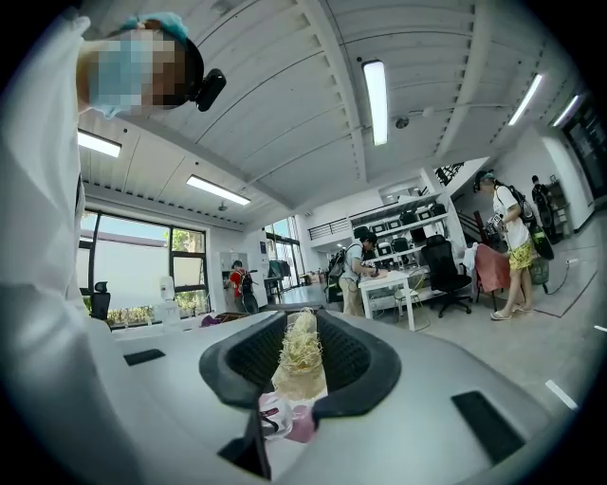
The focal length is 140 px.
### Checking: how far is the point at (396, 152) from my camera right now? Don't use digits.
Two hundred twenty-six centimetres.

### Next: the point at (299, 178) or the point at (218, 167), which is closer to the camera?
The point at (218, 167).

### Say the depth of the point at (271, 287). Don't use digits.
Four hundred sixty-four centimetres.

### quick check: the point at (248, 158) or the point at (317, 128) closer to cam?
The point at (317, 128).

